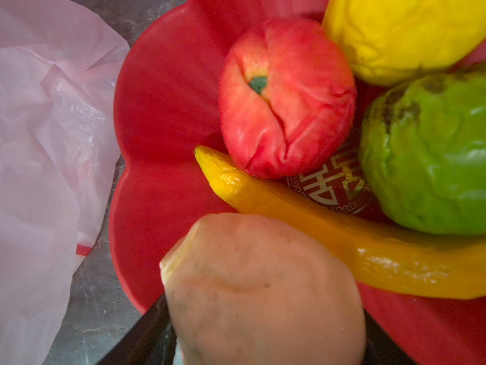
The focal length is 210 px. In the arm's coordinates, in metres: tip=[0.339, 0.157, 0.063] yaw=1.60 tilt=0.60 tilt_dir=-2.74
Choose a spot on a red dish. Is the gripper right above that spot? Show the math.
Red dish: at (159, 94)
Going straight down, the gripper lands at: (249, 294)
Gap right in the picture ≈ -0.057 m
Gap up in the picture ≈ 0.099 m
Picture right, in the arm's axes = (cos(yaw), sin(yaw)) = (cos(1.60), sin(1.60)) = (-0.029, 1.000)
Picture up, in the arm's axes = (-sin(yaw), cos(yaw)) = (-1.000, -0.029)
Move = gap right · picture right + gap up · picture up = -0.057 · (-0.029, 1.000) + 0.099 · (-1.000, -0.029) = (-0.097, -0.060) m
Goal = tip + move = (0.339, 0.157) + (-0.097, -0.060) = (0.242, 0.097) m
Length of the move = √((-0.097)² + (-0.060)²) = 0.114 m
Lined up (within 0.02 m)? 0.114 ≥ 0.02, so no
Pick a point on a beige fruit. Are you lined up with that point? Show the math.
Beige fruit: at (260, 290)
Going straight down, the gripper lands at: (249, 294)
Gap right in the picture ≈ 0.010 m
Gap up in the picture ≈ 0.015 m
Picture right, in the arm's axes = (cos(yaw), sin(yaw)) = (cos(1.60), sin(1.60)) = (-0.029, 1.000)
Picture up, in the arm's axes = (-sin(yaw), cos(yaw)) = (-1.000, -0.029)
Move = gap right · picture right + gap up · picture up = 0.010 · (-0.029, 1.000) + 0.015 · (-1.000, -0.029) = (-0.015, 0.010) m
Goal = tip + move = (0.339, 0.157) + (-0.015, 0.010) = (0.324, 0.167) m
Length of the move = √((-0.015)² + 0.010²) = 0.018 m
Lined up (within 0.02 m)? 0.018 < 0.02, so yes
